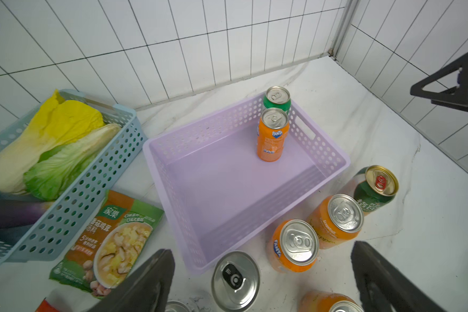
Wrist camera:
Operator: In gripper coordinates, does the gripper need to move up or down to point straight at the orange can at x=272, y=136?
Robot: In gripper coordinates, pointing straight at the orange can at x=272, y=136 requires the gripper to move down.
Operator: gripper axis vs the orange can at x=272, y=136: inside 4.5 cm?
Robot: Nope.
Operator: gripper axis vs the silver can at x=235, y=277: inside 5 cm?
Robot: Nope.
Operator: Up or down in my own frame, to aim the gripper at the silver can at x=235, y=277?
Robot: In the gripper's frame, pointing straight at the silver can at x=235, y=277 requires the gripper to move down.
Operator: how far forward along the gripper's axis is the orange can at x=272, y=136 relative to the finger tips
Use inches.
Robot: 10.5 in forward.
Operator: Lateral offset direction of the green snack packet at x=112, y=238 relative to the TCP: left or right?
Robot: It's left for the green snack packet at x=112, y=238.
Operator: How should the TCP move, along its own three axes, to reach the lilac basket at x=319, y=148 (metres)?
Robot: The fingertips will meet the lilac basket at x=319, y=148 after a gripper-frame move of 0.150 m right, 0.082 m down and 0.299 m forward.
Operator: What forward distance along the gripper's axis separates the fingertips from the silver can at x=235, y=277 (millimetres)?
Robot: Around 53 mm to go.
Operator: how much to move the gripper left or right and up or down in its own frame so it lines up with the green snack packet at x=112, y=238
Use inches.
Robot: It's 9.9 in left and 7.3 in down in the gripper's frame.
